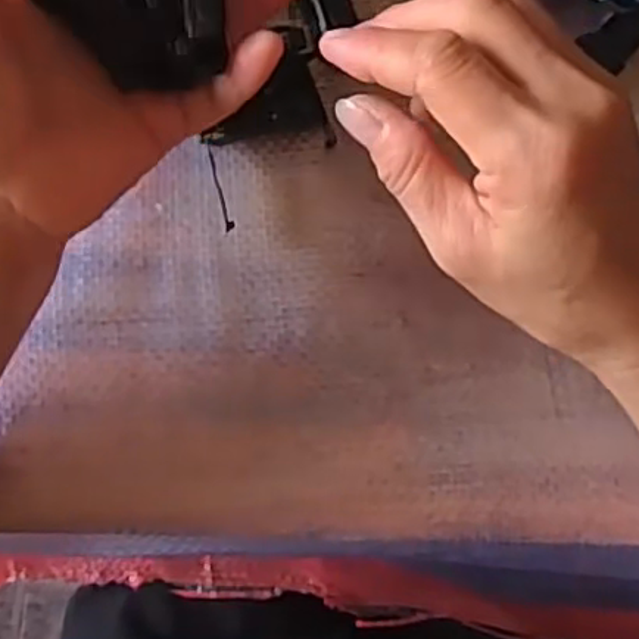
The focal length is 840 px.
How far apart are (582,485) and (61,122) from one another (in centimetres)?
22.2

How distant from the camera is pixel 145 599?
1.510 ft

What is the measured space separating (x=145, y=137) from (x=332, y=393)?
0.391 feet

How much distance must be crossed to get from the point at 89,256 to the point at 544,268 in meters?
0.171

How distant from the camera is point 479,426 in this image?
32.2cm

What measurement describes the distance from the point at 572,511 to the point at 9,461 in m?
0.210

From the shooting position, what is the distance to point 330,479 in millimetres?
317

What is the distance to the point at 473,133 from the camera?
22.7 cm

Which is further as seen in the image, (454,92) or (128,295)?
(128,295)

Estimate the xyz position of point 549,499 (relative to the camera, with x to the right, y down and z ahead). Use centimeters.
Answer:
(8.4, 6.6, 32.0)

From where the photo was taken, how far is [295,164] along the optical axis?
331mm

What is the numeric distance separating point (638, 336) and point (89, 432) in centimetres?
19.4

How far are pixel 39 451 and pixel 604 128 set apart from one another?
0.226 m

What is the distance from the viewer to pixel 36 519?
1.067 ft

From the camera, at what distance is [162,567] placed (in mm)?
453

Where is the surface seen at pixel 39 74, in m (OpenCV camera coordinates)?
(-0.083, -0.073, 0.238)

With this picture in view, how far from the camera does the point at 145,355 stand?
1.041 ft

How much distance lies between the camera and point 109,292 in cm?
31.8

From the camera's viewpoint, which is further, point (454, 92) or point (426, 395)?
point (426, 395)

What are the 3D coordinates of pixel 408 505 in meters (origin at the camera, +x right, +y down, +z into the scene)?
(0.032, 0.068, 0.319)

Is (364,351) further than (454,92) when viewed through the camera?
Yes
